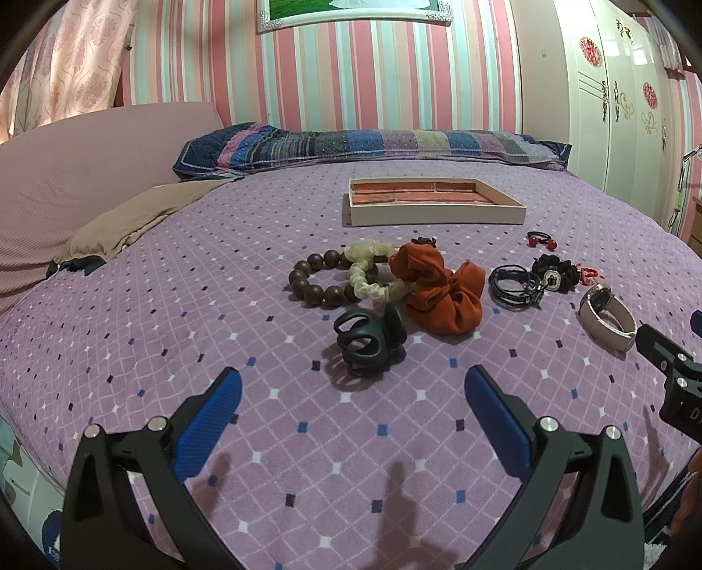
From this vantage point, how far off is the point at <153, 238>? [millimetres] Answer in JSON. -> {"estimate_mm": 520}
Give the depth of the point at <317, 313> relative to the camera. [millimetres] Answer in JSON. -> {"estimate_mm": 247}
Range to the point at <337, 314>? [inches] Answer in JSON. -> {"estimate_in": 9.6}
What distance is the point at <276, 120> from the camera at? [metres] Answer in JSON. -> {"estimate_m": 1.618}
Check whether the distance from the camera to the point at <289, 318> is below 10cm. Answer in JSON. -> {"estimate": false}
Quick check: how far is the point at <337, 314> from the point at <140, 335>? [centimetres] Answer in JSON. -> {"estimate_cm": 22.0}
